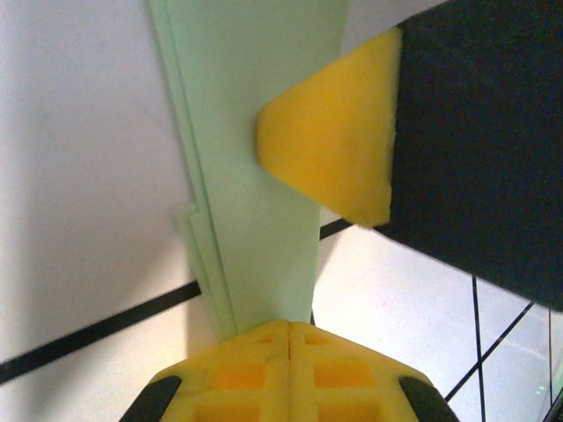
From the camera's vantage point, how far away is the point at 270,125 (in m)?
0.08

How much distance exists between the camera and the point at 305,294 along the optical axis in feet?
0.33

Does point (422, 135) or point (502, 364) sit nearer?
point (422, 135)

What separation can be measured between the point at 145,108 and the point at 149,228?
2.5cm

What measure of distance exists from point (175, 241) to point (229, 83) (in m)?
0.04

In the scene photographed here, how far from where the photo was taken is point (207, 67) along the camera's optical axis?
0.256ft

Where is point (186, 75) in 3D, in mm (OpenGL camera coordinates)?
(-20, 30, -75)

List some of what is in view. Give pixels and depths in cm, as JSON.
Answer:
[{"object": "paper", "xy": [255, 132], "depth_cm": 8.7}]

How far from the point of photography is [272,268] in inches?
3.67

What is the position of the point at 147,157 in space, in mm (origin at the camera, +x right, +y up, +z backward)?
(-28, 12, -73)

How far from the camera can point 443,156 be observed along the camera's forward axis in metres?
0.05

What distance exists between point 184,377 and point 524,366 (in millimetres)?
237

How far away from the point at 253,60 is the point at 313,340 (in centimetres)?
6.9

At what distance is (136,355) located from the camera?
74mm

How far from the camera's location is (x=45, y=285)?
6.4 cm

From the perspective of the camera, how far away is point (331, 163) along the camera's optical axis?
0.07 meters

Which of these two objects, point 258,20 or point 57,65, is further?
point 258,20

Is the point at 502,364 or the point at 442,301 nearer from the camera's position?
the point at 442,301
